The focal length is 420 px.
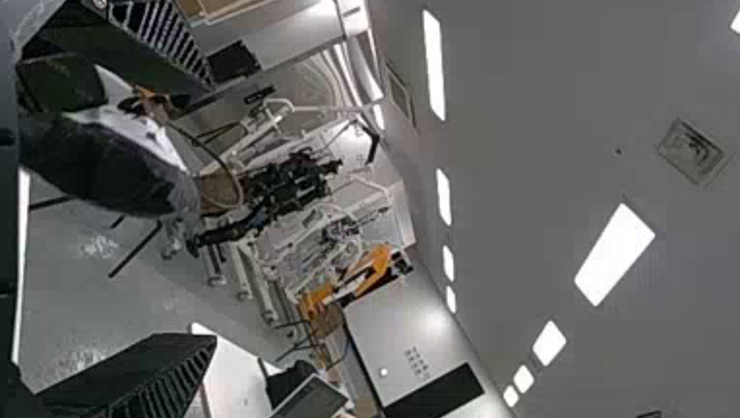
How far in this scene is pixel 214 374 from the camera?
1046 millimetres

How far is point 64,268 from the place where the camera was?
1.861 meters

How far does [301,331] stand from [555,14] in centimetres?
436.7

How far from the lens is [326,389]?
1.103 meters

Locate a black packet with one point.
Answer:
[113, 165]

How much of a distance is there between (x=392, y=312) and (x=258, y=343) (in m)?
4.703

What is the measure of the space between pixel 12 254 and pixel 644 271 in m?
3.228

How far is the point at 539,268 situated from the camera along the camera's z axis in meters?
4.160

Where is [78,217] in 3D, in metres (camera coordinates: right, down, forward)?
(-1.487, 0.044, 2.133)

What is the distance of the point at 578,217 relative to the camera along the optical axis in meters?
3.128

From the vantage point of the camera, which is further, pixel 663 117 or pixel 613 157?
pixel 613 157

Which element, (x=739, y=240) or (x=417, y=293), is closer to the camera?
(x=739, y=240)

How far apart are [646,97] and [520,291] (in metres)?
3.252

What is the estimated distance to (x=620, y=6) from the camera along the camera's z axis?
6.466ft

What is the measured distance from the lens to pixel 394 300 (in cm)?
822.8

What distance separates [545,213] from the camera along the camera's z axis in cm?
358.6

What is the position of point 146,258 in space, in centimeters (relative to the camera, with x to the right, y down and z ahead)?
(-137.8, 30.5, 258.3)

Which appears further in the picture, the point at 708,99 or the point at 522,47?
the point at 522,47
